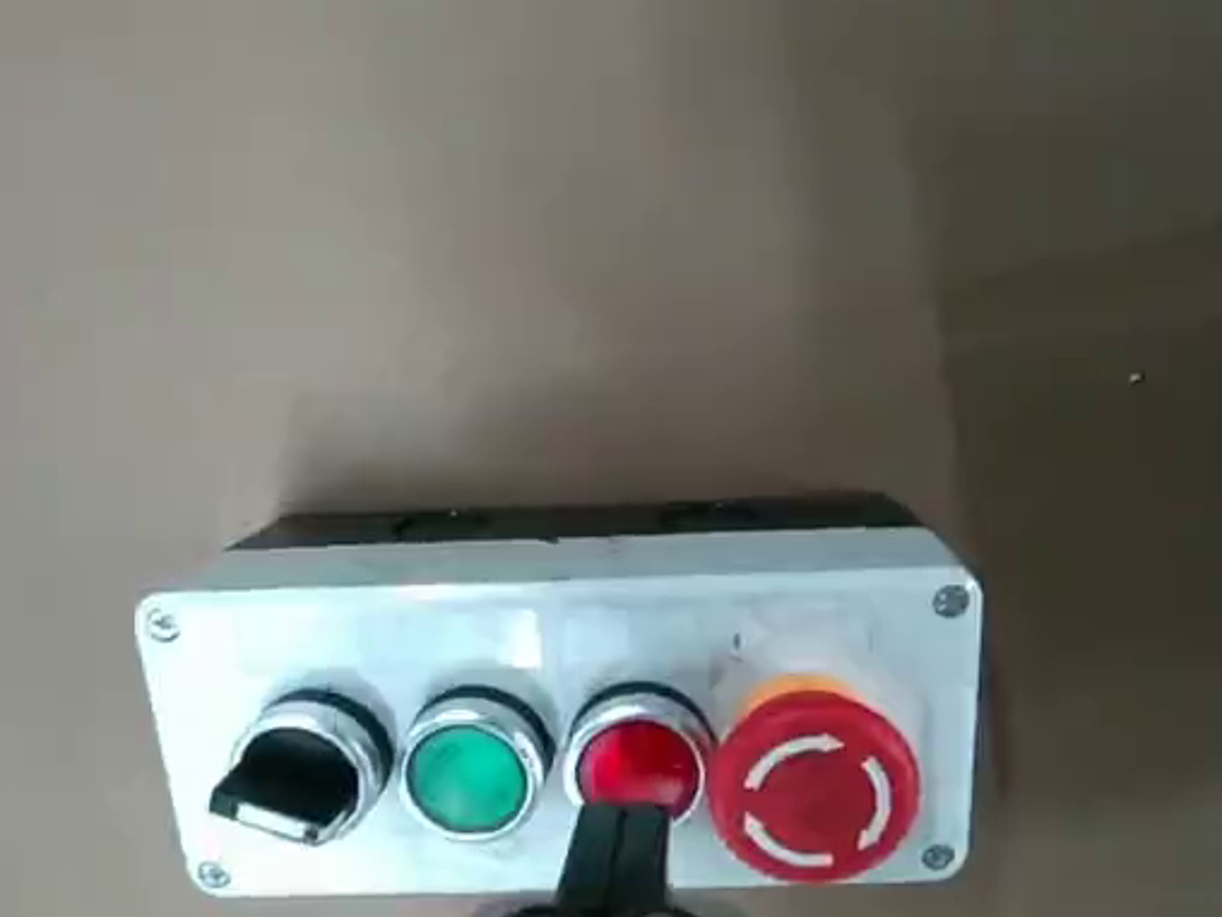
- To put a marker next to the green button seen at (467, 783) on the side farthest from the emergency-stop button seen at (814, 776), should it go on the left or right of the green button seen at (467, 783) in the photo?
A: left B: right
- A
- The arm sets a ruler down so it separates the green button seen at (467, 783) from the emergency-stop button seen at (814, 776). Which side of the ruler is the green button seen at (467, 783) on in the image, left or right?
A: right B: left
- B
